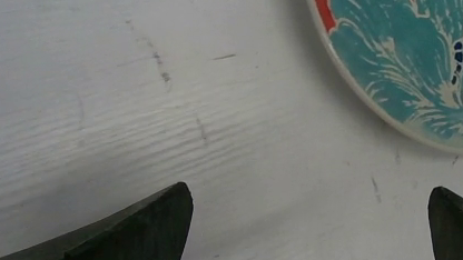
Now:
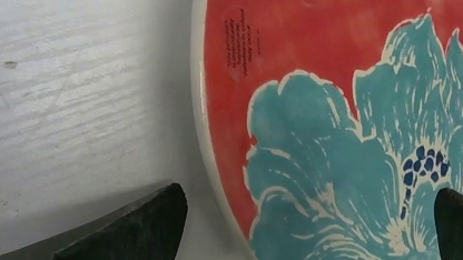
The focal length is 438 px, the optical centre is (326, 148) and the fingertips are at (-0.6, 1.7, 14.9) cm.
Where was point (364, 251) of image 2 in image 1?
[418, 93]
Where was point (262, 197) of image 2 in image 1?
[339, 20]
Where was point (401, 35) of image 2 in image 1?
out of view
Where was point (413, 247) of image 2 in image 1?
[462, 106]
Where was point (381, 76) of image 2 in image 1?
out of view
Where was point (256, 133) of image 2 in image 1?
out of view
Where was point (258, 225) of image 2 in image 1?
[336, 32]
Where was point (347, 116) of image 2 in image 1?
out of view
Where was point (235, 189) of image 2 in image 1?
[321, 3]
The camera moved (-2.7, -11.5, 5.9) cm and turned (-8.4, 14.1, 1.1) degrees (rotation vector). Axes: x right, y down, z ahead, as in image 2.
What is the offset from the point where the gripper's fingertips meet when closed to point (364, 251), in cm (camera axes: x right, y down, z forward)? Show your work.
Match in image 1: (418, 93)
Lens distortion: small
Without the rotation = (418, 93) rotated by (8.4, -14.1, -1.1) degrees = (308, 27)
Disparity in y = 27 - 251 = -224 px
Pixels from centre = 27 - 148 = -121 px
Depth = (focal length × move down - pixels from centre × move ahead) / disparity = (438 × (-11.5) - (-121) × 5.9) / (-224) = (-5037 - (-713.9)) / (-224) = -4323.1 / (-224) = 19.3 cm
Right of the camera = (x - centre x) × depth / focal length = (364 - 326) × 19.3 / 438 = 1.7 cm
Down from the camera = (y - centre y) × depth / focal length = (251 - 148) × 19.3 / 438 = 4.5 cm
Offset = (right, down, depth) - fingertips = (1.7, 4.5, 19.3) - (-0.6, 1.7, 14.9) = (2.3, 2.8, 4.4) cm
Would closing now pinch that exact spot? no
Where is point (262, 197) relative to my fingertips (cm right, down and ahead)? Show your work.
Match in image 1: (339, 20)
Lens distortion: small
Without the rotation = (339, 20) rotated by (8.4, -14.1, -1.1) degrees = (224, -57)
Disparity in y = -57 - 197 = -254 px
Pixels from centre = -57 - 148 = -205 px
Depth = (focal length × move down - pixels from centre × move ahead) / disparity = (438 × (-11.5) - (-205) × 5.9) / (-254) = (-5037 - (-1209.5)) / (-254) = -3827.5 / (-254) = 15.1 cm
Right of the camera = (x - centre x) × depth / focal length = (262 - 326) × 15.1 / 438 = -2.2 cm
Down from the camera = (y - centre y) × depth / focal length = (197 - 148) × 15.1 / 438 = 1.7 cm
Offset = (right, down, depth) - fingertips = (-2.2, 1.7, 15.1) - (-0.6, 1.7, 14.9) = (-1.6, 0.0, 0.2) cm
Would closing now pinch that exact spot? yes
